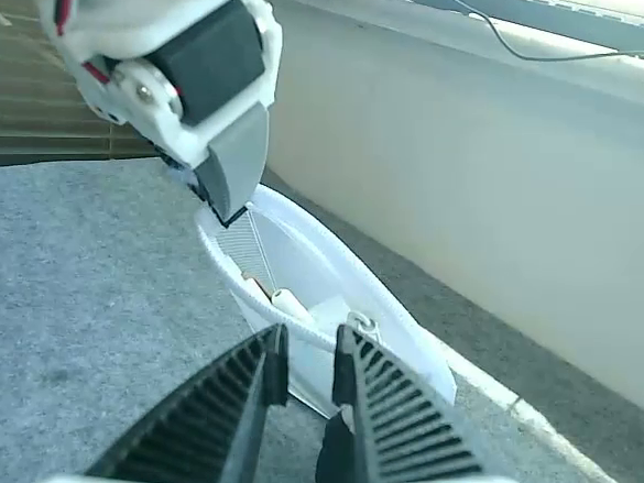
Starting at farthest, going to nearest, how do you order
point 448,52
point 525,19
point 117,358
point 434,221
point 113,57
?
point 434,221 > point 448,52 > point 525,19 > point 117,358 > point 113,57

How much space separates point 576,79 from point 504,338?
248mm

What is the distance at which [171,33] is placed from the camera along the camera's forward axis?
127 millimetres

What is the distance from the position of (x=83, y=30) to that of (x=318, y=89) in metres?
0.551

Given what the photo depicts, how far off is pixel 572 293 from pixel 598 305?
2.4cm

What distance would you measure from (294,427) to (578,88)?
360mm

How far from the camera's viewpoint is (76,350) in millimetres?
357

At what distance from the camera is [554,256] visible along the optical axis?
0.476 m

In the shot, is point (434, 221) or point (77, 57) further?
point (434, 221)

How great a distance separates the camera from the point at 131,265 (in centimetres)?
46.4

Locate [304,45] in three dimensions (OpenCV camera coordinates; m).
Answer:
(-0.023, -0.258, 0.657)

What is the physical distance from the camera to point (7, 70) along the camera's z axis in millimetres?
595

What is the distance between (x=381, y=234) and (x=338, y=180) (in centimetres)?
9.6

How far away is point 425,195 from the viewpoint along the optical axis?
0.568 meters

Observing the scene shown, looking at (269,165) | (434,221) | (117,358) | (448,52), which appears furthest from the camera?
(269,165)

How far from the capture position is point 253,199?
211mm

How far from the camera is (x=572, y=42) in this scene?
15.79 inches

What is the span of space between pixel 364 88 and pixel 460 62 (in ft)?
0.437

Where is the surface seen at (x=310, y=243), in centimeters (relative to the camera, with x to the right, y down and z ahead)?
(-0.5, 0.1, 20.5)

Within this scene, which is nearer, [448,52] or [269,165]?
[448,52]

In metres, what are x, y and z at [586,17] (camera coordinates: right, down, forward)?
(0.214, -0.182, 0.402)

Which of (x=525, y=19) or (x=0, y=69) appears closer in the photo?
(x=525, y=19)

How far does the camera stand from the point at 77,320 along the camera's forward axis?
38.3cm
